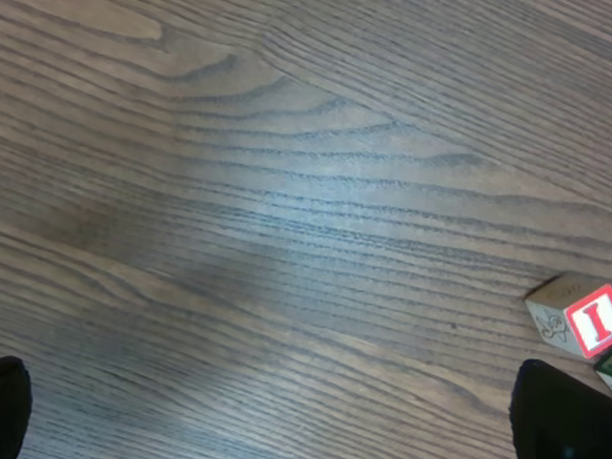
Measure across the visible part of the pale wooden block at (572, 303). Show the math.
Physical size ≈ 4.3 cm
Edge pixels: (559, 277), (597, 352)
Size in the image = √((597 - 559)² + (352 - 277)²) = 84 px
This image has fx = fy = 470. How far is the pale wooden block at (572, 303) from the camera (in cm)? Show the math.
Distance from the camera = focal length × physical size / size in the image = 470 × 4.3 / 84 = 24.1 cm
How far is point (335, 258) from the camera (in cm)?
25.1
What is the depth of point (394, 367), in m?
0.257
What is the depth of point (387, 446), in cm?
25.8
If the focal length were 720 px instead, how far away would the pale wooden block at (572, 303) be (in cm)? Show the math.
Distance from the camera = focal length × physical size / size in the image = 720 × 4.3 / 84 = 36.9 cm
